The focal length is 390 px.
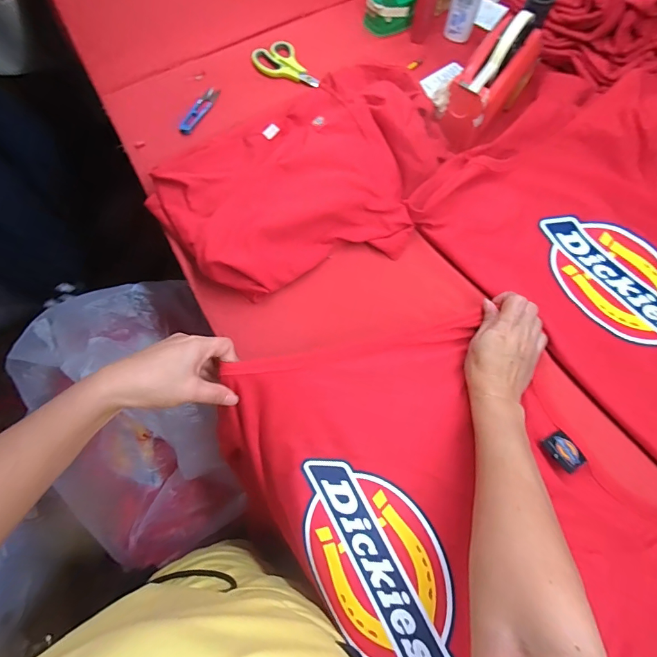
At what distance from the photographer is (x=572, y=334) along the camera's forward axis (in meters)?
0.487

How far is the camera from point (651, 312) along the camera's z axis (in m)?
0.485

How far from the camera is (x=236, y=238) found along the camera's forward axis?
464 millimetres

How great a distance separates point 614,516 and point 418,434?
210 millimetres

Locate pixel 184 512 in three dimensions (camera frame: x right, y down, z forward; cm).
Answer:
(-24.8, 31.4, 67.2)

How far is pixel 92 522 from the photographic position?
0.702 metres

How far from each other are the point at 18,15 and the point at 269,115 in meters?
0.912

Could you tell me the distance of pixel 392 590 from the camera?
0.395m

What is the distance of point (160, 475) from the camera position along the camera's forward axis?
0.704 m

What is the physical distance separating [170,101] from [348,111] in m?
0.283

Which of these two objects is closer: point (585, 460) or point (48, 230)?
point (585, 460)

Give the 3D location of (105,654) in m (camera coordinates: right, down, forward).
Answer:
(-0.113, 0.164, 0.199)

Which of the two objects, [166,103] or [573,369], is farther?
[166,103]

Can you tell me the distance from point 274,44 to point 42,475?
0.685 meters

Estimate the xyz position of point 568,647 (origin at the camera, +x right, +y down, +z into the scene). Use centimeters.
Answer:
(14.9, 19.8, 25.2)

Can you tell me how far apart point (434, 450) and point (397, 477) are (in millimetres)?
50

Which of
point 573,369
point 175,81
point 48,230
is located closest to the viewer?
point 573,369

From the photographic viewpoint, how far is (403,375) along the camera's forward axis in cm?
45.1

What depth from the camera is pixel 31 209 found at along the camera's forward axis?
1164 mm

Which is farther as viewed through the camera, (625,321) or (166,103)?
(166,103)

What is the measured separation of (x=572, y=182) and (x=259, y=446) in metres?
0.538

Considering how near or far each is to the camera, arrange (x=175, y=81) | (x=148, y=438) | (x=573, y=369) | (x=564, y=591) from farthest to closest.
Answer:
(x=148, y=438) > (x=175, y=81) > (x=573, y=369) > (x=564, y=591)

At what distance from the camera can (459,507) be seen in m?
0.419
